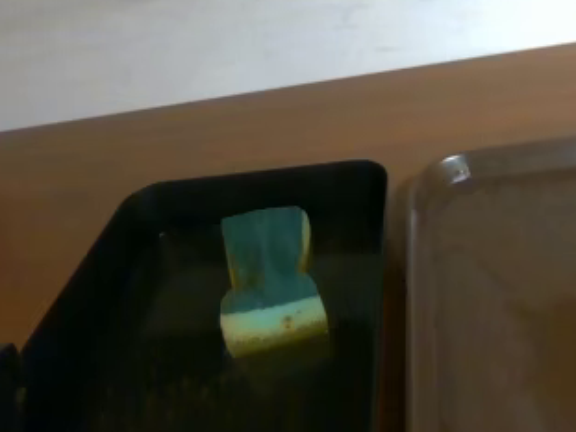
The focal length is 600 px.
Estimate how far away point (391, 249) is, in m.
0.38
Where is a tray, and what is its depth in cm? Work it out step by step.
Location: (176, 381)
Opposite edges: (41, 325), (378, 325)
Apparent span = 378 − 41 = 337 px
Actual span ≈ 18.1 cm
Distance from the camera = focal length × actual span / apparent span = 600 × 18.1 / 337 = 32.2 cm
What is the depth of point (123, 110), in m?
0.69
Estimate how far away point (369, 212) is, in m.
0.40
